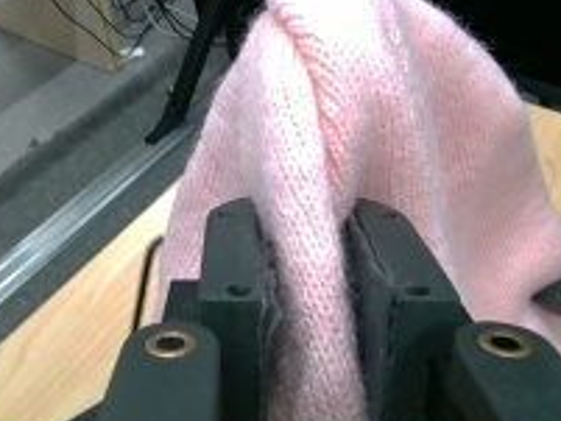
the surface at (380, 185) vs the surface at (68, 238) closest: the surface at (380, 185)
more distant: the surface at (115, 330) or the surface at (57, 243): the surface at (57, 243)
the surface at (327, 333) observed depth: 4 inches
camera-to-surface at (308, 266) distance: 4 inches
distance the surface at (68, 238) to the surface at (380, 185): 48 inches
